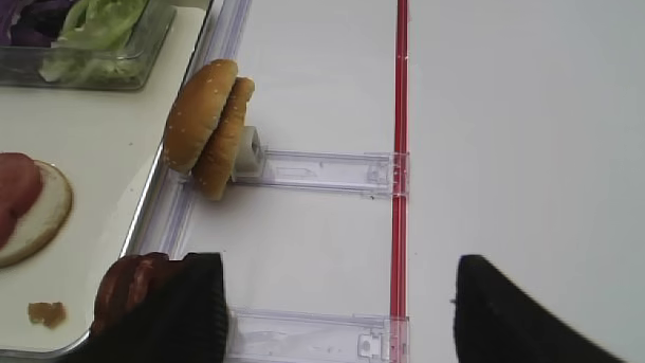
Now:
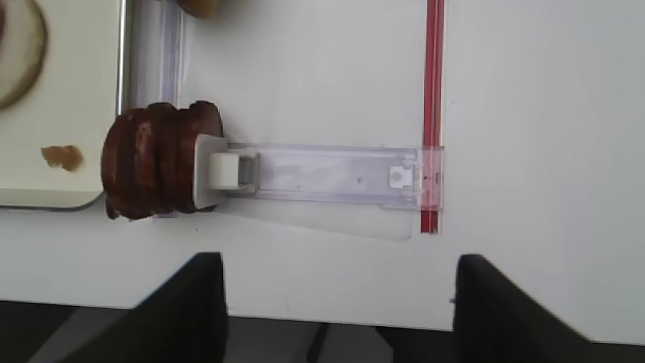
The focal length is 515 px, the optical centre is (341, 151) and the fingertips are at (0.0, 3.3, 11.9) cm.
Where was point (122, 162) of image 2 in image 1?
[118, 288]
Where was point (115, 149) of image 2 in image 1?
[115, 278]
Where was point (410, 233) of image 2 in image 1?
out of view
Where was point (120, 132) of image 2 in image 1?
[122, 266]
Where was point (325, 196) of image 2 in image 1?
out of view
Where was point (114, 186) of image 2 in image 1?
[105, 308]
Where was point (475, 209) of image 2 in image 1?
out of view
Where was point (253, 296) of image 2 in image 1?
out of view
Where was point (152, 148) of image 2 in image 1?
[148, 279]
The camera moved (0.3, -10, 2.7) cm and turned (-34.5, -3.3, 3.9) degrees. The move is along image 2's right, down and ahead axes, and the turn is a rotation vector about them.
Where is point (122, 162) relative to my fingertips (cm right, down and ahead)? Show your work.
In image 1: (118, 288)
Lens distortion: small
Corrected for the turn = (118, 288) rotated by (34.5, 3.3, -3.9) degrees = (148, -17)
Parallax in y = -17 - 162 = -179 px
Pixels from centre = -17 - 151 = -168 px
Depth = (focal length * move down - pixels from centre * move ahead) / parallax = (515 * (-10) - (-168) * 2.7) / (-179) = (-5150 - (-453.6)) / (-179) = -4696.4 / (-179) = 26.2 cm
Right of the camera = (x - centre x) * depth / focal length = (122 - 341) * 26.2 / 515 = -11.1 cm
Down from the camera = (y - centre y) * depth / focal length = (162 - 151) * 26.2 / 515 = 0.6 cm
From the fingertips = (right, down, depth) - fingertips = (-11.1, 0.6, 26.2) - (0.0, 3.3, 11.9) = (-11.1, -2.7, 14.3) cm
Is that point where the fingertips would close? no
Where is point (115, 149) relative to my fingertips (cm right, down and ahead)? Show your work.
In image 1: (115, 278)
Lens distortion: small
Corrected for the turn = (115, 278) rotated by (34.5, 3.3, -3.9) degrees = (143, -27)
Parallax in y = -27 - 149 = -176 px
Pixels from centre = -27 - 151 = -178 px
Depth = (focal length * move down - pixels from centre * move ahead) / parallax = (515 * (-10) - (-178) * 2.7) / (-176) = (-5150 - (-480.6)) / (-176) = -4669.4 / (-176) = 26.5 cm
Right of the camera = (x - centre x) * depth / focal length = (115 - 341) * 26.5 / 515 = -11.6 cm
Down from the camera = (y - centre y) * depth / focal length = (149 - 151) * 26.5 / 515 = -0.1 cm
From the fingertips = (right, down, depth) - fingertips = (-11.6, -0.1, 26.5) - (0.0, 3.3, 11.9) = (-11.6, -3.4, 14.6) cm
Is that point where the fingertips would close? no
